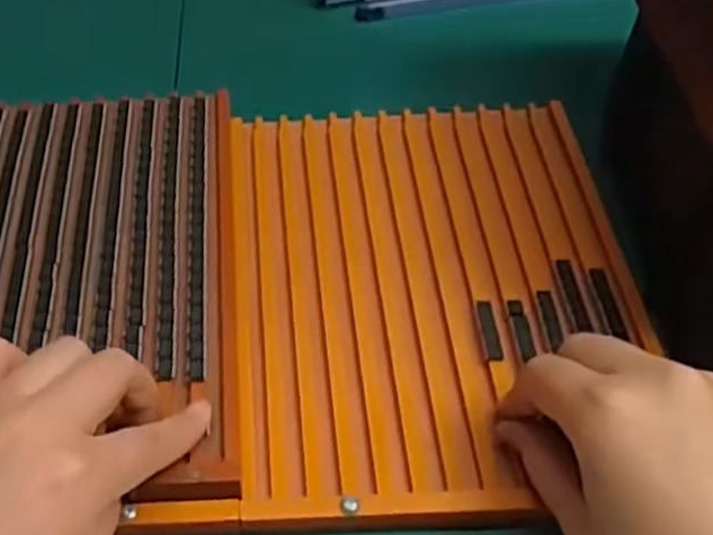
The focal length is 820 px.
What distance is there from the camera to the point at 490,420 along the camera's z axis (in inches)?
13.46

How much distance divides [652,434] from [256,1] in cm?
42.8

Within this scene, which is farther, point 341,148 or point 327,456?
point 341,148

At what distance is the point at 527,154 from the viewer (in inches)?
17.84

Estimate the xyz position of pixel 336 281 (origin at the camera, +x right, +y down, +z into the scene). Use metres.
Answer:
(-0.010, 0.006, 0.386)

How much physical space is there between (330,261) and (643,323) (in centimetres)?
14.1

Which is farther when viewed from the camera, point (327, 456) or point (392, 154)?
point (392, 154)

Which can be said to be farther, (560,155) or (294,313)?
(560,155)

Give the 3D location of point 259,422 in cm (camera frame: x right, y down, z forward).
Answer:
(-4.0, 6.4, 33.2)

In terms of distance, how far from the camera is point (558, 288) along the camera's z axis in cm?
38.9

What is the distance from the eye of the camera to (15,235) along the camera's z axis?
1.226 ft

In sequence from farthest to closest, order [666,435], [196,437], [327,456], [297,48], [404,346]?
[297,48], [404,346], [327,456], [196,437], [666,435]

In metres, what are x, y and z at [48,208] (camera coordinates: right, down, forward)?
(-0.151, -0.029, 0.388)

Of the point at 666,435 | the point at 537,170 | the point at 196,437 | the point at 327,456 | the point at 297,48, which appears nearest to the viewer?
the point at 666,435

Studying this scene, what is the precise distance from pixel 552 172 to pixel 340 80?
19.9cm

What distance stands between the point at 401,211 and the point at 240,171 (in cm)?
8.6

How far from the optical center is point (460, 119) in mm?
471

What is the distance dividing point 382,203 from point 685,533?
0.225m

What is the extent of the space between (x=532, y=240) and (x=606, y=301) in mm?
46

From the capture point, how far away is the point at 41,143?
41.8 cm

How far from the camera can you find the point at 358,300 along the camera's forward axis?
0.380 meters

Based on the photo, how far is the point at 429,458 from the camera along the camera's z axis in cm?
33.0

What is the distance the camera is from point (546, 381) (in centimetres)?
28.1
